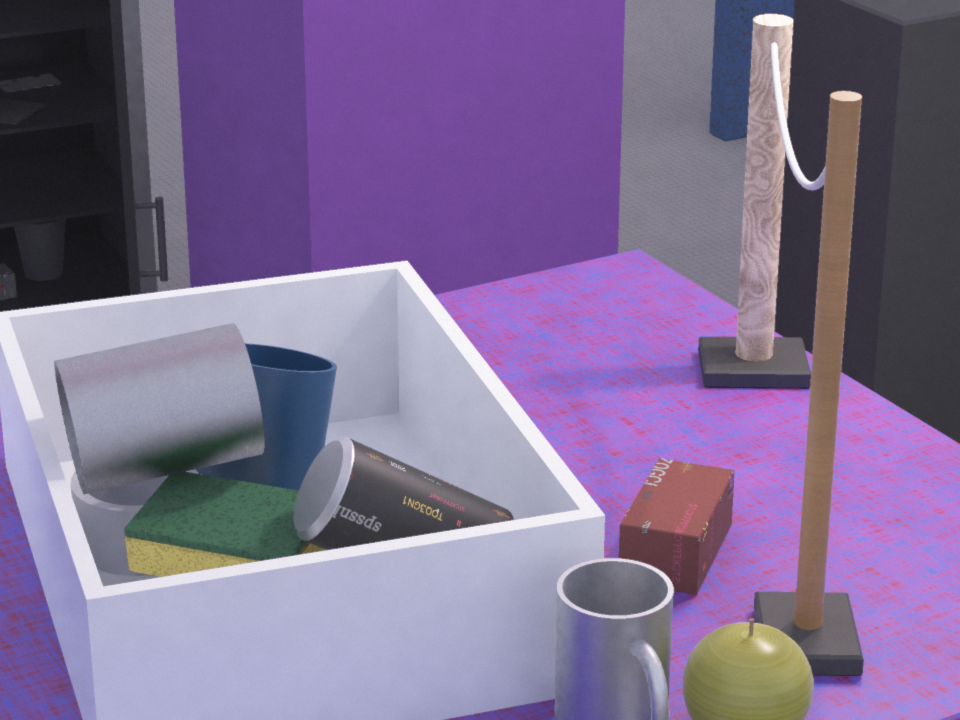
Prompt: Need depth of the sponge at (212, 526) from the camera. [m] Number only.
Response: 1.37

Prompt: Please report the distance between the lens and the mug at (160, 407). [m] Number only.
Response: 1.37

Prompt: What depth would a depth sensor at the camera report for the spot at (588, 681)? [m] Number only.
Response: 1.27

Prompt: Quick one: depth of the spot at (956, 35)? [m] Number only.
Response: 2.71

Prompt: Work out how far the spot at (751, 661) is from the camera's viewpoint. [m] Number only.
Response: 1.28

